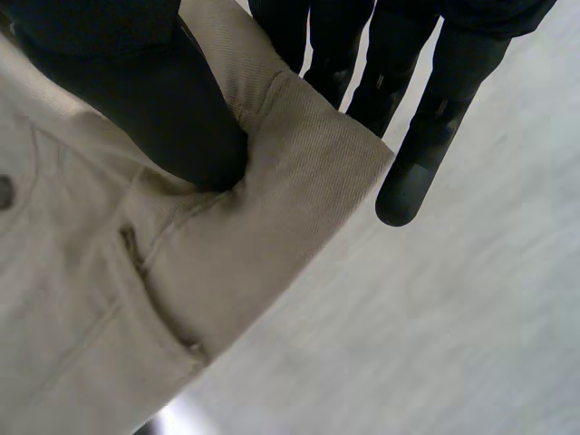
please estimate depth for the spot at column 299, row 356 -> 515 millimetres
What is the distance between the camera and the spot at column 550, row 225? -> 513 millimetres
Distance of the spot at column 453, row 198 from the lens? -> 524 millimetres
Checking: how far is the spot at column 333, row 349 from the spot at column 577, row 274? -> 365 millimetres
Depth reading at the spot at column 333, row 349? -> 514 millimetres
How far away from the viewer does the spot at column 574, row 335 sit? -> 498 millimetres
